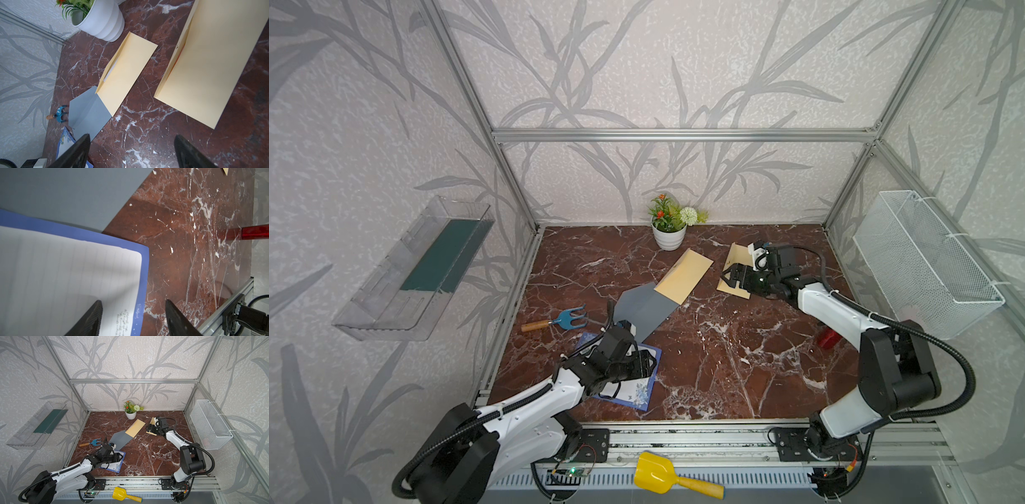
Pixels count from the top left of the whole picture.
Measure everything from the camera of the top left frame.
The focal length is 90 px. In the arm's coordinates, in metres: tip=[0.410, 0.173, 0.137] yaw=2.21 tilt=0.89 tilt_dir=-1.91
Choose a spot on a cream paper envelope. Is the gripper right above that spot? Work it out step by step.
Cream paper envelope: at (211, 65)
Going straight down, the gripper lands at: (167, 123)
Gap right in the picture ≈ 0.085 m
Gap up in the picture ≈ 0.099 m
Picture right, in the arm's axes = (cos(yaw), sin(yaw)) = (cos(2.21), sin(2.21)) = (-0.597, 0.803)
Picture up, in the arm's axes = (-sin(yaw), cos(yaw)) = (-0.803, -0.597)
Move = gap right × picture right + gap up × picture up = 0.085 × (-0.597, 0.803) + 0.099 × (-0.803, -0.597) = (-0.130, 0.009) m
Target = tip + move = (0.410, 0.173) + (-0.130, 0.009) = (0.280, 0.182) m
Distance to move = √((-0.130)² + 0.009²) = 0.130 m
Lined up (within 0.02 m)? 0.130 ≥ 0.02, so no
